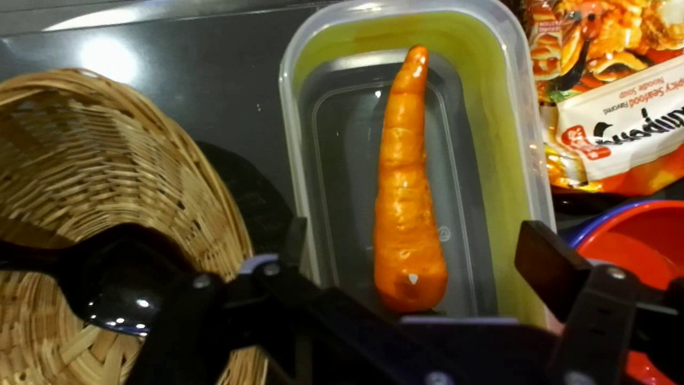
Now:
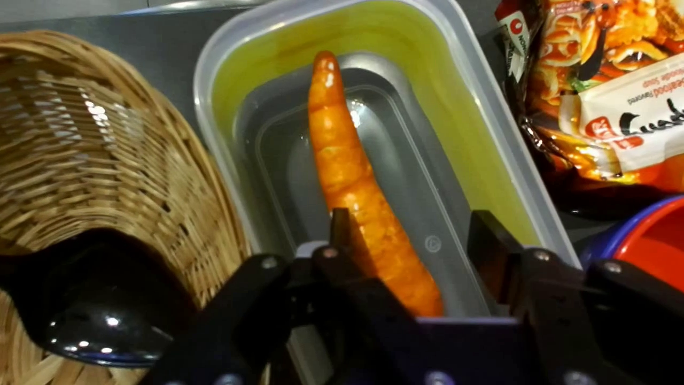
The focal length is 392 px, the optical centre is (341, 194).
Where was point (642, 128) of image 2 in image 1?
[614, 137]
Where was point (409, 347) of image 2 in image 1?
on the gripper
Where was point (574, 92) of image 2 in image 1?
[552, 103]
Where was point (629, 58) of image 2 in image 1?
[609, 68]
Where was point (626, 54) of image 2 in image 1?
[607, 65]
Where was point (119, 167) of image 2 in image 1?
[140, 171]
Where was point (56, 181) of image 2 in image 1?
[86, 182]
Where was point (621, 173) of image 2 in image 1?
[586, 182]
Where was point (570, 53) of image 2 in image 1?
[550, 69]
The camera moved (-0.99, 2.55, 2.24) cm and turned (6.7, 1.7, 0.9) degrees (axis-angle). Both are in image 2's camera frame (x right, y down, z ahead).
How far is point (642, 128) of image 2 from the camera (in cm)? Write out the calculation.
Same point in image 1: (614, 137)
Lens distortion: small
Without the rotation = (614, 137) rotated by (-6.7, -1.7, -0.9) degrees = (594, 180)
Shift in y = 180 − 128 = 52 px
Pixels from centre = 180 − 194 = -14 px
Depth = (focal length × move down − pixels from centre × move ahead) / shift = (392 × 2.55 − (-14) × 2.24) / 52 = (999.6 − (-31.36)) / 52 = 1030.96 / 52 = 19.8 cm
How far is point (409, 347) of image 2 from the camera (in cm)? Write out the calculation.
Same point in image 1: it moves with the camera, so can't triangulate
Estimated depth ≈ 7.6 cm
